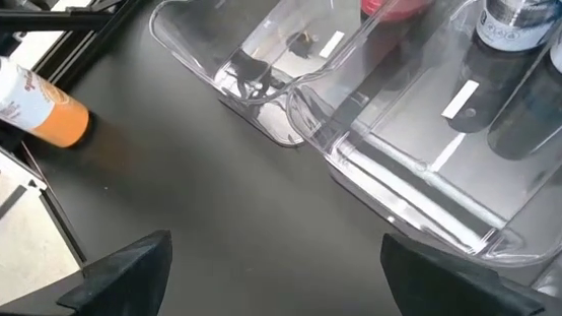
What's the along-axis gap between the gripper tips and the can located at (5,87)?
Approximately 26.1cm.
Compute the lateral displacement of the can located at (5,87) from the center of the fingertips.
My estimate is 26.6cm left.
My hand camera: how far up or down to the can located at (5,87) from my aim?
3.1cm up relative to the gripper axis.
